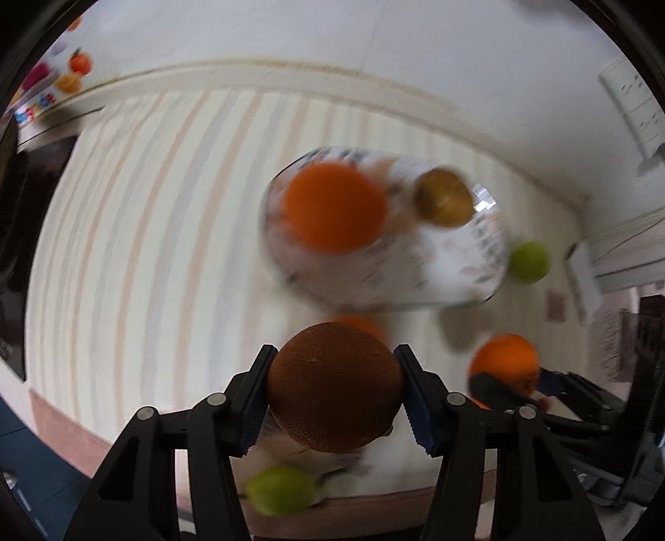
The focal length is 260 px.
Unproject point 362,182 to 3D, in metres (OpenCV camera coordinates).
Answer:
(0.022, -0.076, 0.185)

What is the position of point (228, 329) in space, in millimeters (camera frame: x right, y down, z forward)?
(-93, 41, 208)

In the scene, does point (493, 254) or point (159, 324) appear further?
point (493, 254)

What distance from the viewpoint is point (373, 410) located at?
0.079m

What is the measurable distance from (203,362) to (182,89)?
368mm

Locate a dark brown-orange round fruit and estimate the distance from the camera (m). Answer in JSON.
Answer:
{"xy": [335, 387], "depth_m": 0.078}

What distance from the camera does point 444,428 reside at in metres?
0.063

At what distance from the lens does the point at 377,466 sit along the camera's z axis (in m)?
0.207

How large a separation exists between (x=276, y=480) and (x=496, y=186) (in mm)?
442

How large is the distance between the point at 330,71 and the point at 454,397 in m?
0.346

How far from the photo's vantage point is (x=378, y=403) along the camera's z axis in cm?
7.9

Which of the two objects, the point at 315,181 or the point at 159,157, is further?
the point at 159,157

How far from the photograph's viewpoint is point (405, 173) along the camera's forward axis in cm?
25.6

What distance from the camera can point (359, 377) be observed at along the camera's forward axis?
8.0 centimetres

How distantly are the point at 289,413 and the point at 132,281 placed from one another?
0.222 meters

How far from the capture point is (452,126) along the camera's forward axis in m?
0.293

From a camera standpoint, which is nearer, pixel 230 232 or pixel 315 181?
pixel 315 181

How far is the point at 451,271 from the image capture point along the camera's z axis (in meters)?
0.245
